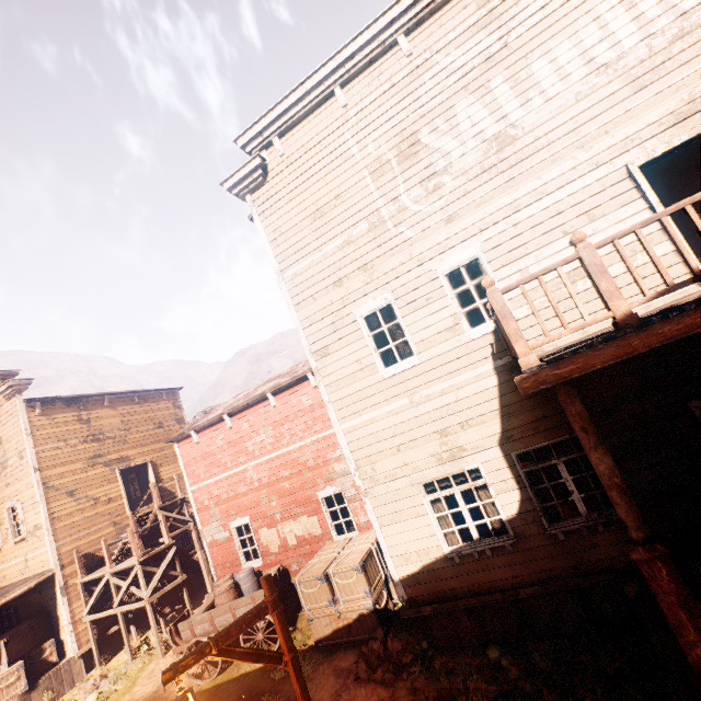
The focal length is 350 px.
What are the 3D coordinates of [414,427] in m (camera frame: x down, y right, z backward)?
(1.65, 1.37, -7.48)

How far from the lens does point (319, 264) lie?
8.50 m

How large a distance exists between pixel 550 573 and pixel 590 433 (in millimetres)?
4139

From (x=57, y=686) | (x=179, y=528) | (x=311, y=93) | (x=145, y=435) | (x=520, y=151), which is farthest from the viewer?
(x=145, y=435)

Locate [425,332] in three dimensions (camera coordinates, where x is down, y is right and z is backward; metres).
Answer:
(-0.38, 1.60, -7.46)

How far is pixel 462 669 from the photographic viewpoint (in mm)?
6527

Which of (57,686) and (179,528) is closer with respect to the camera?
(57,686)

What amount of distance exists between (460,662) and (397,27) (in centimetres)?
1321

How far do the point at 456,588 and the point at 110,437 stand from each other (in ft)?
58.2

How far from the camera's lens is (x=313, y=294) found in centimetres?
852

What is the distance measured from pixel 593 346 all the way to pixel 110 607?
1999 cm

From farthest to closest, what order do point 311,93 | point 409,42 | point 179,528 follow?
1. point 179,528
2. point 311,93
3. point 409,42

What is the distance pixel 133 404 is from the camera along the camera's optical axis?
19453 mm

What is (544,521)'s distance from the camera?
6.47 meters

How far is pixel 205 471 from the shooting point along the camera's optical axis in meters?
13.5

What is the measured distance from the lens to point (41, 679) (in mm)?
12266

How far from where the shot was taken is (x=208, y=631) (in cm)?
1005

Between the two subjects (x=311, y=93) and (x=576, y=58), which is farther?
(x=311, y=93)

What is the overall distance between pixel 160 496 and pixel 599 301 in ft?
68.5

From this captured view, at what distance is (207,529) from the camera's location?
13375 millimetres

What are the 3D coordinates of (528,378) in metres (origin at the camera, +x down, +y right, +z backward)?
(0.30, 1.91, -3.75)

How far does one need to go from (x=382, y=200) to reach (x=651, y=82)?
499cm

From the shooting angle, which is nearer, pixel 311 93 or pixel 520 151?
pixel 520 151
